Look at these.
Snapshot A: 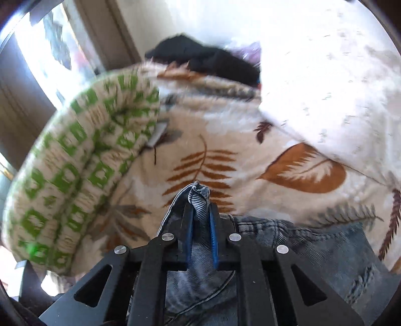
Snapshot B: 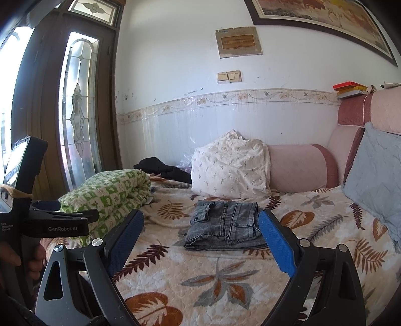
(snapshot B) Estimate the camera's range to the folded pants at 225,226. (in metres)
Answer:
0.397 m from the camera.
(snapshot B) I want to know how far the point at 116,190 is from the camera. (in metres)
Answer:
Somewhere near 0.483 m.
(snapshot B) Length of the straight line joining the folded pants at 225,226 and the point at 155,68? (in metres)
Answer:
Around 1.300 m, point to point.
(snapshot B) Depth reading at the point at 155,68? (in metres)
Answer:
About 1.088 m.
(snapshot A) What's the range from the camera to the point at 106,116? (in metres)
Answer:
The point at 106,116 sits about 0.203 m away.
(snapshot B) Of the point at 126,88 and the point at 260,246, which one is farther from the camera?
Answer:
the point at 126,88
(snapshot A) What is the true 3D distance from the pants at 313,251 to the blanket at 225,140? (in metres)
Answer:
Straight line: 0.224 m.
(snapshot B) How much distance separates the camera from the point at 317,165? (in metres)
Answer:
0.639 m or so.
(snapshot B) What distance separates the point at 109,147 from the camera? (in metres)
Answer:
1.197 m.
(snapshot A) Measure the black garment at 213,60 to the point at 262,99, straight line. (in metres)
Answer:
~0.158 m
